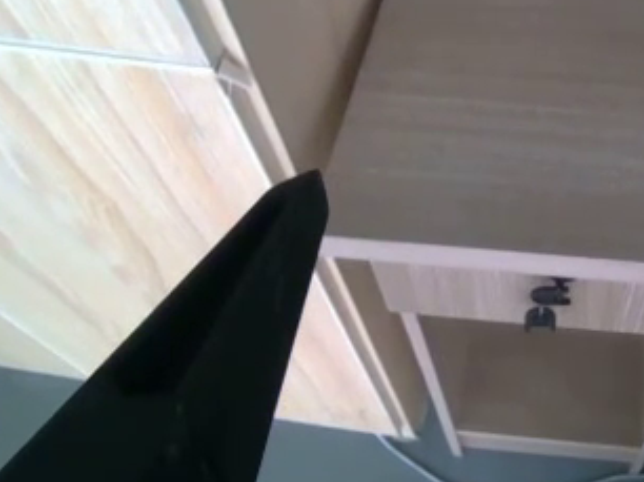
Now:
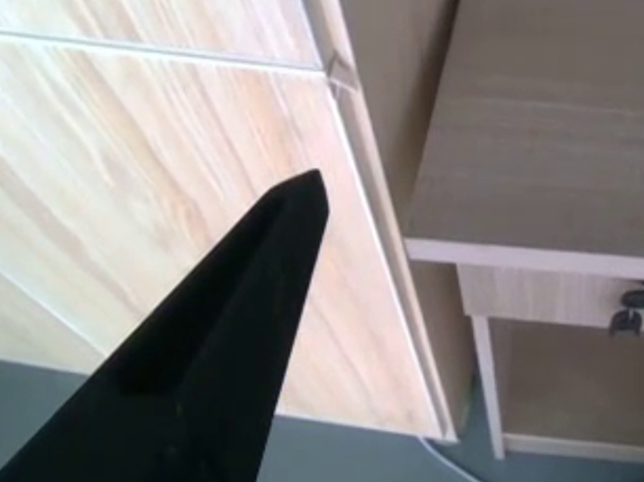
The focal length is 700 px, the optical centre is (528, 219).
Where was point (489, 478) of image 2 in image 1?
[447, 476]
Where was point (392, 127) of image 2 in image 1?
[305, 124]
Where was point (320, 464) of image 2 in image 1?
[278, 462]
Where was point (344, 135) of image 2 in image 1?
[243, 132]
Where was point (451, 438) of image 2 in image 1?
[408, 435]
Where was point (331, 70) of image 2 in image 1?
[219, 67]
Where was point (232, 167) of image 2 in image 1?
[141, 164]
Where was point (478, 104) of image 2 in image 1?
[392, 100]
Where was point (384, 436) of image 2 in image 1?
[342, 434]
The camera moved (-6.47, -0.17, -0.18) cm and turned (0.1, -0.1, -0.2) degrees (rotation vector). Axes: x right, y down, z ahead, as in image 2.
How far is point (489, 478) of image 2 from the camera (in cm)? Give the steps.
Match in image 1: (447, 476)
Lens distortion: small
Without the rotation = (447, 476) rotated by (-0.1, 0.1, 0.2) degrees = (447, 477)
Disparity in x = 447 - 489 = -42 px
Pixels from centre = 447 - 528 = -81 px
Depth = (focal length * move right - pixels from centre * move ahead) / disparity = (700 * (-6.47) - (-81) * (-0.18)) / (-42) = (-4529 - 14.58) / (-42) = -4543.58 / (-42) = 108.2 cm
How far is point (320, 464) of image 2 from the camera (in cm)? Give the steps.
Match in image 1: (278, 462)
Lens distortion: small
Without the rotation = (278, 462) rotated by (-0.1, 0.1, 0.2) degrees = (278, 462)
Disparity in x = 278 - 320 = -42 px
Pixels from centre = 278 - 528 = -250 px
Depth = (focal length * move right - pixels from centre * move ahead) / disparity = (700 * (-6.47) - (-250) * (-0.18)) / (-42) = (-4529 - 45) / (-42) = -4574 / (-42) = 108.9 cm
